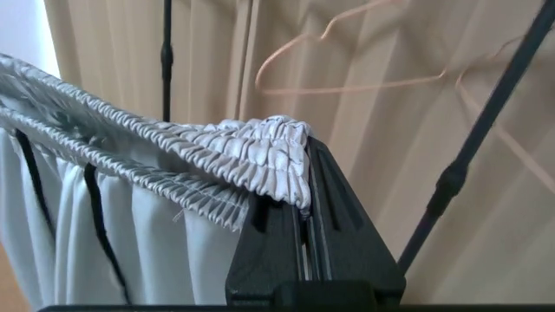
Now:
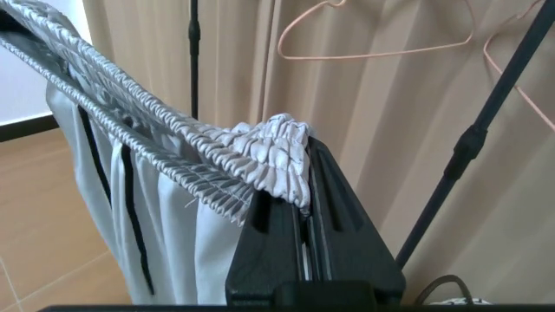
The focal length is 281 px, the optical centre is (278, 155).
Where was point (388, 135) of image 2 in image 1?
[366, 165]
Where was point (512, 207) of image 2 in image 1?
[491, 239]
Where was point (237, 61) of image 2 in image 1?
[211, 87]
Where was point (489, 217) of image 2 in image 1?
[470, 248]
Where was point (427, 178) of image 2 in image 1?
[406, 209]
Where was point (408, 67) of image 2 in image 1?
[385, 98]
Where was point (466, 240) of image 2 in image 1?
[447, 272]
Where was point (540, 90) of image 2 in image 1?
[512, 124]
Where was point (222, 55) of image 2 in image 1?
[196, 81]
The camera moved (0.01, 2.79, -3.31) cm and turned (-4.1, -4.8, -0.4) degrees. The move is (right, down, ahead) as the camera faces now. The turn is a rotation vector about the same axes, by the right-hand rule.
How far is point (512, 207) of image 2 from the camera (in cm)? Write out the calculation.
Same point in image 1: (491, 239)
Lens distortion: small
Without the rotation = (491, 239) rotated by (4.1, 4.8, 0.4) degrees = (525, 224)
Shift in y = 224 − 207 = 17 px
Pixels from centre = 224 − 155 = 69 px
Depth = (focal length × move down − pixels from centre × move ahead) / shift = (281 × 2.79 − 69 × (-3.31)) / 17 = (783.99 − (-228.39)) / 17 = 1012.38 / 17 = 59.6 cm
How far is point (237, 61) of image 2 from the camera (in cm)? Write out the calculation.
Same point in image 1: (211, 87)
Lens distortion: small
Without the rotation = (211, 87) rotated by (4.1, 4.8, 0.4) degrees = (235, 66)
Shift in y = 66 − 61 = 5 px, too small to triangulate
Depth by eye ≈ 97.5 cm
